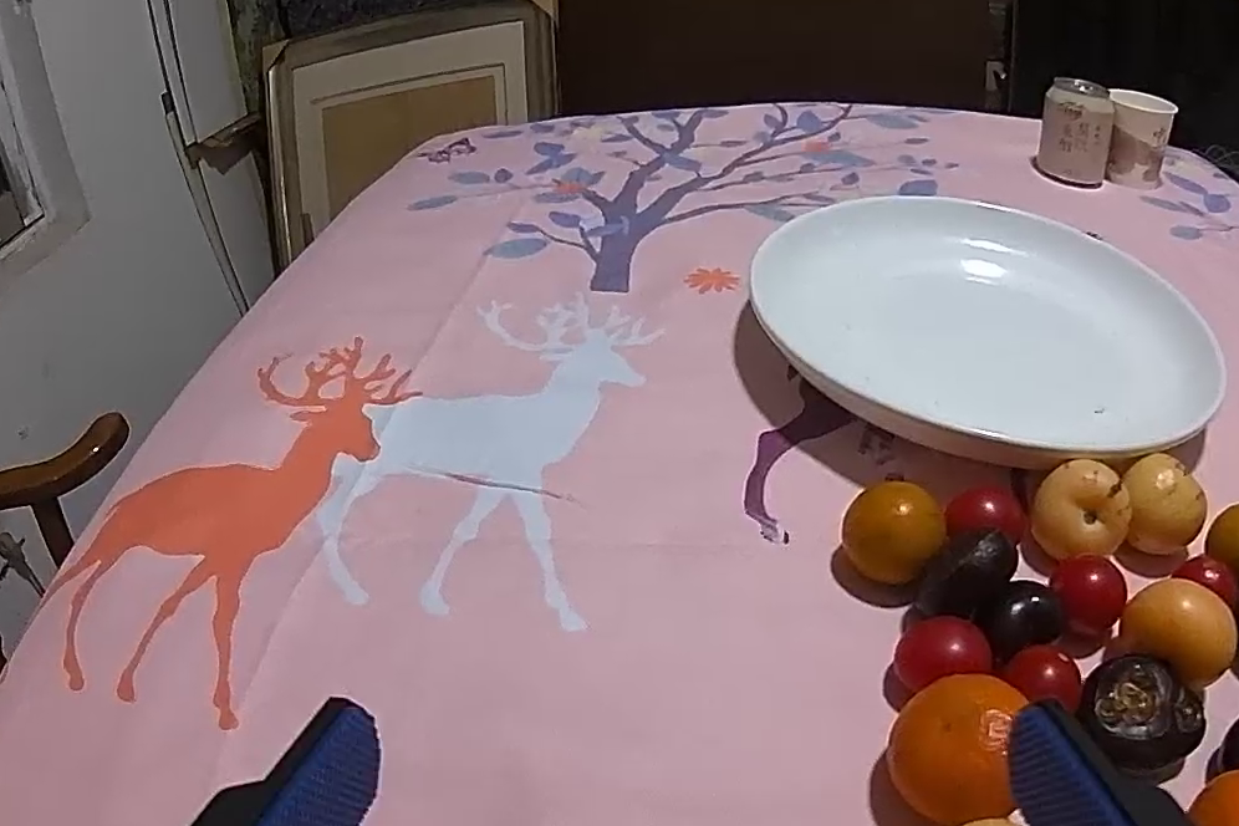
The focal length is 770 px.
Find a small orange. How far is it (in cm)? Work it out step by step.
Pixel: (891, 530)
Opposite edges: (855, 568), (929, 494)
Size in the image = sqrt((929 - 855)^2 + (568 - 494)^2) = 105 px
Physical size ≈ 3.7 cm
Depth = focal length * physical size / size in the image = 770 * 3.7 / 105 = 27.1 cm
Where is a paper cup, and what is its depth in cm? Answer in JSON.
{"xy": [1140, 137], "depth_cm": 54.2}
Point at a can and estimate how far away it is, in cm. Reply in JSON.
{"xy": [1077, 115], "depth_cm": 53.3}
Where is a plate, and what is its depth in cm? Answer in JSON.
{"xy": [974, 327], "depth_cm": 39.0}
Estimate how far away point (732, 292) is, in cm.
43.3
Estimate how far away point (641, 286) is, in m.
0.446
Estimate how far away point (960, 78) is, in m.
1.243
